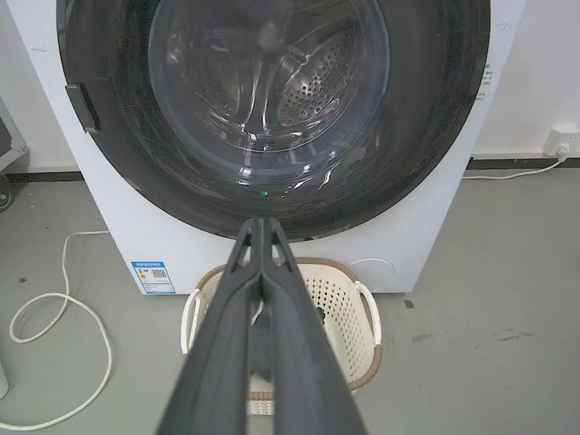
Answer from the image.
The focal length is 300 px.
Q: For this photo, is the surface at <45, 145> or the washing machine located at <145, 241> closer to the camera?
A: the washing machine located at <145, 241>
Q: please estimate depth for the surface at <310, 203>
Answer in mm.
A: 445 mm
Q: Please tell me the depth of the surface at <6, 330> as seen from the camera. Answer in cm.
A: 61.1 cm
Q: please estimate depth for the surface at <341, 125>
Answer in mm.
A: 439 mm
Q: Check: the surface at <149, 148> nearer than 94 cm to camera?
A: yep
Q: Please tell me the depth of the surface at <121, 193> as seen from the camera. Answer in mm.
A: 469 mm
